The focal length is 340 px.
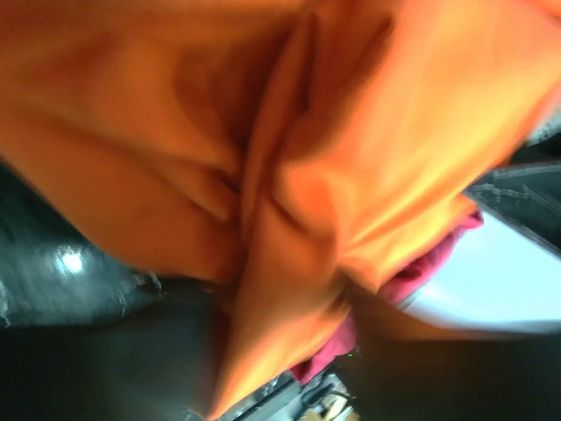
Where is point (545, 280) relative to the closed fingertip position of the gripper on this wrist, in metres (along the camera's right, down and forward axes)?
(0.483, 0.102, 0.466)

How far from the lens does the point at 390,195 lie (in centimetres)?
12.3

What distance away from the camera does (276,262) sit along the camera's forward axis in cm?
10.2

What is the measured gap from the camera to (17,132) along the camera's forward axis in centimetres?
7.0

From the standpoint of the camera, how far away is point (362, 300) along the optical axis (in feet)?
0.294

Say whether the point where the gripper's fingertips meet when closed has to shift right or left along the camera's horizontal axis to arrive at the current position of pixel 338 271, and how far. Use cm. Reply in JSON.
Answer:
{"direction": "right", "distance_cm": 2.0}

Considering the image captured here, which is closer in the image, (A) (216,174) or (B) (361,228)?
(A) (216,174)

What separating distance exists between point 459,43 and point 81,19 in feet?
0.326

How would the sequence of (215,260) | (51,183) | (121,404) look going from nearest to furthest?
1. (121,404)
2. (51,183)
3. (215,260)

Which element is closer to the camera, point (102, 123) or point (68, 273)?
point (102, 123)

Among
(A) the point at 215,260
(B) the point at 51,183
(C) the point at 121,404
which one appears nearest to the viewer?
(C) the point at 121,404

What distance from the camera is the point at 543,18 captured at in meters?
0.119

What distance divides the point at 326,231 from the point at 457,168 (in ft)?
0.271

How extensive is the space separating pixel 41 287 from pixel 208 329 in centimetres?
5.4

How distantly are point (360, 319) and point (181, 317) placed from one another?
1.64 inches

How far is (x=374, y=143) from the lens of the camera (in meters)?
0.098

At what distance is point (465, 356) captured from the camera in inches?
1.62

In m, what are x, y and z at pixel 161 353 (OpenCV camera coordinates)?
(-0.022, 0.026, 0.063)

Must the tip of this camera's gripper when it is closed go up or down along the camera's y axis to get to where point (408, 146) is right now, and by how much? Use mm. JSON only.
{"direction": "up", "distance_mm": 42}

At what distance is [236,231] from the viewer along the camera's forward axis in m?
0.104

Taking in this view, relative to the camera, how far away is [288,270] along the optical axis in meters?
0.104

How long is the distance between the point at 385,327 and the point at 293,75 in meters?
0.063

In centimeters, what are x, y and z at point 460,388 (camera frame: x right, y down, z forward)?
(2.3, 2.2, 4.3)

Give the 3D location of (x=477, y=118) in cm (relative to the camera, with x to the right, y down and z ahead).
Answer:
(7.8, -3.8, 13.4)

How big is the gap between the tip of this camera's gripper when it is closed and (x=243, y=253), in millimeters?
45
